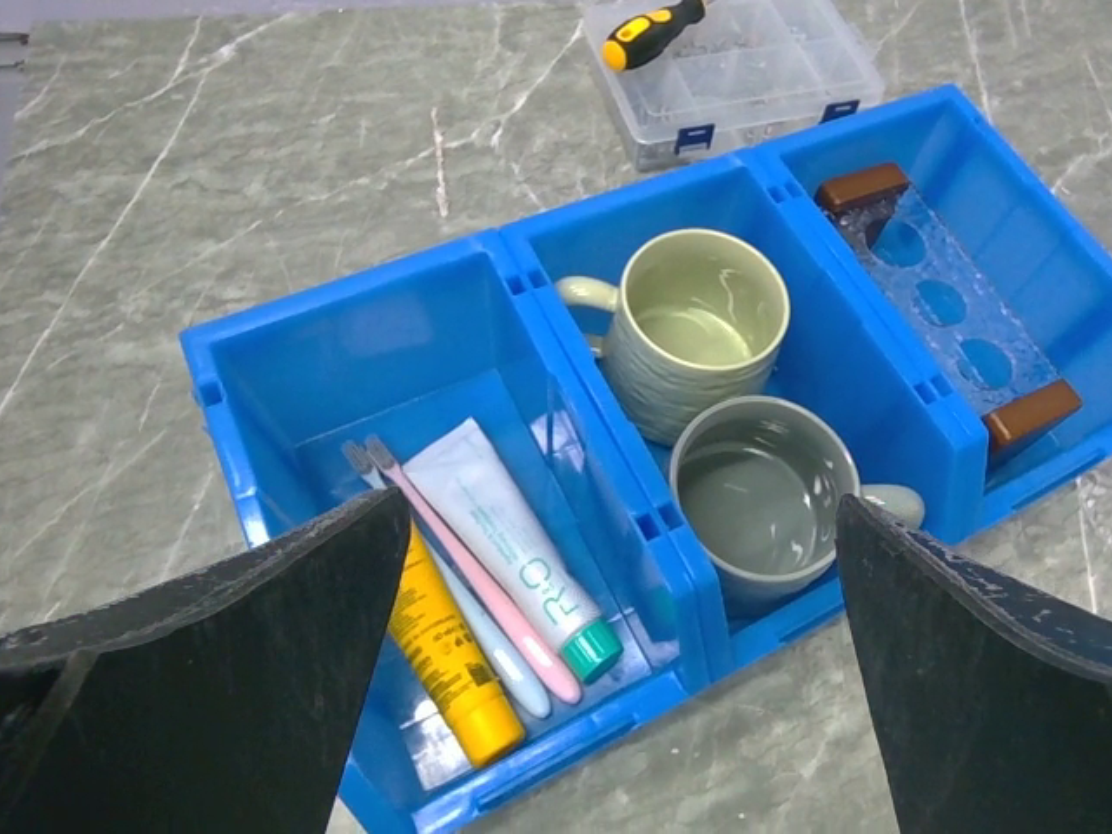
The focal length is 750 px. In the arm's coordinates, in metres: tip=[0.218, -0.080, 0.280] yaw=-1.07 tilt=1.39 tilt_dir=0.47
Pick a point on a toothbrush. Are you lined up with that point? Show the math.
Toothbrush: at (551, 669)
Where the gripper would land if lowered vertically: (567, 699)
Gap right in the picture ≈ -0.009 m
Gap up in the picture ≈ 0.013 m
Picture right, in the arm's axes = (cos(yaw), sin(yaw)) = (cos(-1.07), sin(-1.07)) = (0.480, -0.877)
Picture up, in the arm's axes = (-sin(yaw), cos(yaw)) = (0.877, 0.480)
Move = gap right × picture right + gap up × picture up = -0.009 × (0.480, -0.877) + 0.013 × (0.877, 0.480) = (0.007, 0.014) m
Goal = tip + move = (0.218, -0.080) + (0.007, 0.014) = (0.225, -0.066) m
Length of the move = √(0.007² + 0.014²) = 0.016 m
Lined up (within 0.02 m)? 0.016 < 0.02, so yes
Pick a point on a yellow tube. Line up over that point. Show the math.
Yellow tube: at (428, 626)
Where the gripper would land if lowered vertically: (567, 699)
Gap right in the picture ≈ -0.071 m
Gap up in the picture ≈ 0.029 m
Picture right, in the arm's axes = (cos(yaw), sin(yaw)) = (cos(-1.07), sin(-1.07)) = (0.480, -0.877)
Picture up, in the arm's axes = (-sin(yaw), cos(yaw)) = (0.877, 0.480)
Move = gap right × picture right + gap up × picture up = -0.071 × (0.480, -0.877) + 0.029 × (0.877, 0.480) = (-0.009, 0.076) m
Goal = tip + move = (0.218, -0.080) + (-0.009, 0.076) = (0.209, -0.004) m
Length of the move = √((-0.009)² + 0.076²) = 0.077 m
Lined up before the move (within 0.02 m)? 0.077 ≥ 0.02, so no
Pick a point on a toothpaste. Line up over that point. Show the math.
Toothpaste: at (459, 476)
Where the gripper would land if lowered vertically: (567, 699)
Gap right in the picture ≈ -0.066 m
Gap up in the picture ≈ 0.111 m
Picture right, in the arm's axes = (cos(yaw), sin(yaw)) = (cos(-1.07), sin(-1.07)) = (0.480, -0.877)
Picture up, in the arm's axes = (-sin(yaw), cos(yaw)) = (0.877, 0.480)
Move = gap right × picture right + gap up × picture up = -0.066 × (0.480, -0.877) + 0.111 × (0.877, 0.480) = (0.066, 0.111) m
Goal = tip + move = (0.218, -0.080) + (0.066, 0.111) = (0.284, 0.031) m
Length of the move = √(0.066² + 0.111²) = 0.129 m
Lined up before the move (within 0.02 m)? 0.129 ≥ 0.02, so no
